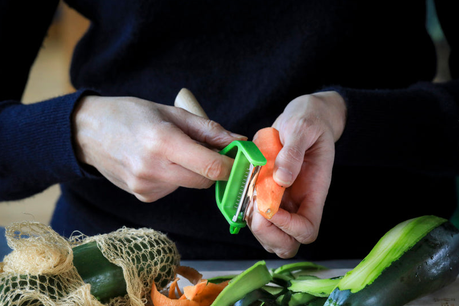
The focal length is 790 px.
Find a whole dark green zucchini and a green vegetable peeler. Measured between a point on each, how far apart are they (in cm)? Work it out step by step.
Whole dark green zucchini: pixel (392, 276), depth ≈ 68.4 cm
Green vegetable peeler: pixel (239, 173), depth ≈ 71.1 cm
Difference across the image ≈ 15.9 cm
Depth difference = 71.1 - 68.4 = 2.7 cm
Straight-line distance = sqrt(difference across the image^2 + depth difference^2) = sqrt(15.9^2 + 2.7^2) = 16.1 cm
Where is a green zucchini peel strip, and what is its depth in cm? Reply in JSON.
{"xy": [237, 290], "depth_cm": 71.9}
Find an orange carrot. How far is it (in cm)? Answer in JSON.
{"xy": [265, 174], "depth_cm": 72.1}
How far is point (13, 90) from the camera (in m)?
1.04
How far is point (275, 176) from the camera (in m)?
0.70
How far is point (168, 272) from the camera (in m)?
0.79
